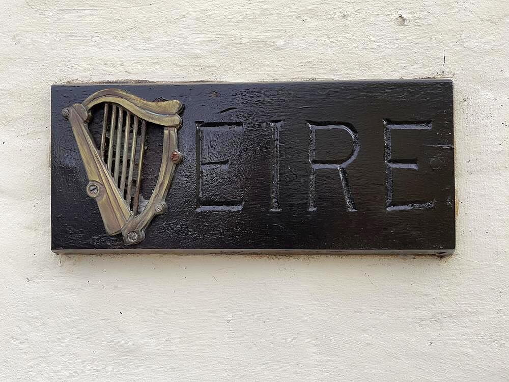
What distance is the surface at (x=281, y=164) from the camera at? Use millimeters. Tell me briefly.

About 496 mm.

How far does the dark wooden sign lie from the point of view of this shot? Use millimeters. Tell me briefly.

It's about 497 mm away.

How far does the tarnished brass lie from the point of view of this shot? Use millimeters. Tell me briefly.

Approximately 503 mm.

Work out how far the harp string at (x=123, y=152) is from the camera's viewpoint. Use millimeters. Tell me briefly.

Its depth is about 494 mm.

Can you tell how far the surface at (x=122, y=171) is from the camera? Use millimeters. Tell me briefly.

About 494 mm.

Estimate the camera's range to the surface at (x=104, y=283). Use millimeters. Tell me briefly.

It's about 513 mm away.

Give me the direct distance from the dark wooden sign at (x=253, y=168) to the tarnished brass at (x=128, y=156). Use millimeters. Tell me briefly.

About 112 mm apart.

